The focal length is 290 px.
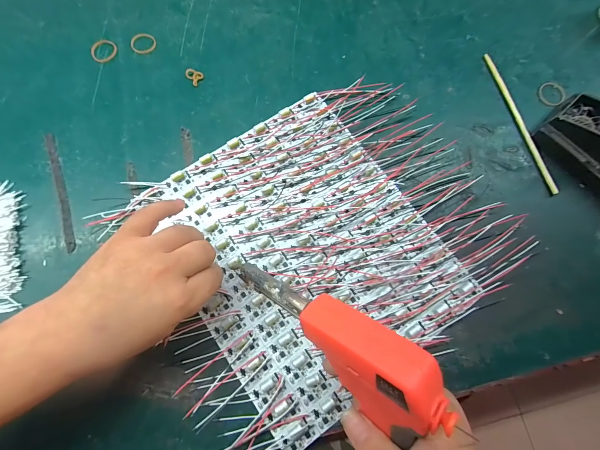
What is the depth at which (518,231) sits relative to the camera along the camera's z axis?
0.306 meters

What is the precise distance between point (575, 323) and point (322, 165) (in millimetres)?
306

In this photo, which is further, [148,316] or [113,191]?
[113,191]

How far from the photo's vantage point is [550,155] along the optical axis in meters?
0.326

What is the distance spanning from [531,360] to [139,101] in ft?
1.643

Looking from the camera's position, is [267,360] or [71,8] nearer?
[267,360]

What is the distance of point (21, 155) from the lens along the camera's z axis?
0.312 m

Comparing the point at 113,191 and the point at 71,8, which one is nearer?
the point at 113,191

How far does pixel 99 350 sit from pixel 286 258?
0.539 ft

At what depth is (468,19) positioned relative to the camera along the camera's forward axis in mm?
389

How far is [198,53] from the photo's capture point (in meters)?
0.359

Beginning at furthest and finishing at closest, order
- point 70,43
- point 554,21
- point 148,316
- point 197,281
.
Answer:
point 554,21, point 70,43, point 197,281, point 148,316

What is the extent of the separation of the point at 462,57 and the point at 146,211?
0.416 meters

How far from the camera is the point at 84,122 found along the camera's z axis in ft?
1.075

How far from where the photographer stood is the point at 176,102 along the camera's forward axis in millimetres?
338

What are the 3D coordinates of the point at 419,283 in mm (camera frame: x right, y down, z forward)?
(121, 59, 289)

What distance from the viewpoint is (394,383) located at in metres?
0.142

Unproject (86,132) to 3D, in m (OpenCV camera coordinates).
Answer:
(-0.242, -0.105, 0.324)

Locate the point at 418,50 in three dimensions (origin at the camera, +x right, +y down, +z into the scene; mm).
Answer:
(154, -227, 372)

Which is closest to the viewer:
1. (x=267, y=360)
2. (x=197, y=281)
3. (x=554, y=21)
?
(x=197, y=281)

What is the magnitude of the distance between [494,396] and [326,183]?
1150mm

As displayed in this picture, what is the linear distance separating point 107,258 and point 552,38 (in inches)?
23.10

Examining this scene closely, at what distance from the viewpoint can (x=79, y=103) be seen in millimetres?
334
